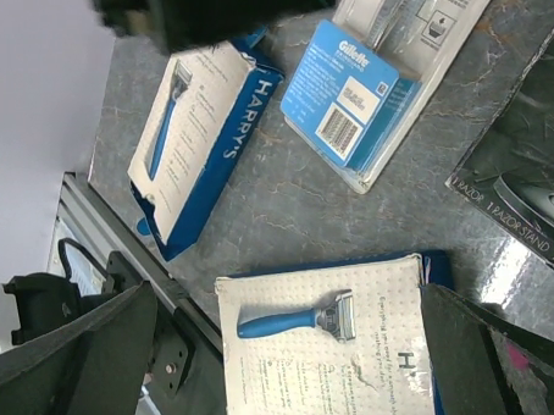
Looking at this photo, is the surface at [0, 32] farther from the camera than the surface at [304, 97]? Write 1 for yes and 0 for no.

1

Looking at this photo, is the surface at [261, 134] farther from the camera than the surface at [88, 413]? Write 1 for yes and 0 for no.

1

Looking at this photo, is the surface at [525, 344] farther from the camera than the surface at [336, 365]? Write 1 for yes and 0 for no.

0

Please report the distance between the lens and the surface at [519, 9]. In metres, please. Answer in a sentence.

The surface at [519, 9] lies at roughly 0.252 meters from the camera.

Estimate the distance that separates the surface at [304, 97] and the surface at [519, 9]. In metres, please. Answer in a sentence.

The Euclidean distance from the surface at [304, 97] to the surface at [519, 9] measures 0.141 meters.

